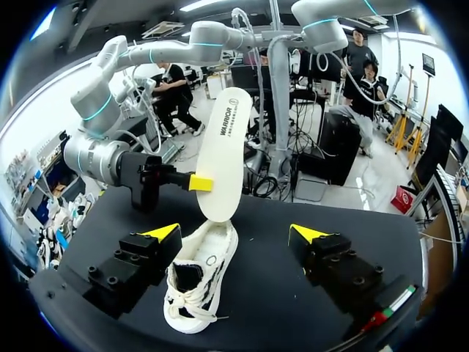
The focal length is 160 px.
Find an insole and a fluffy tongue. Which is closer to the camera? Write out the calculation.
Insole: at (220, 165), depth ≈ 26.3 cm
Fluffy tongue: at (189, 273), depth ≈ 17.7 cm
Compare the depths: 17.7 < 26.3
Closer to the camera: fluffy tongue
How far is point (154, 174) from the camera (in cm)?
23.7
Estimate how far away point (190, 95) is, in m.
2.128
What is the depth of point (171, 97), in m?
2.055
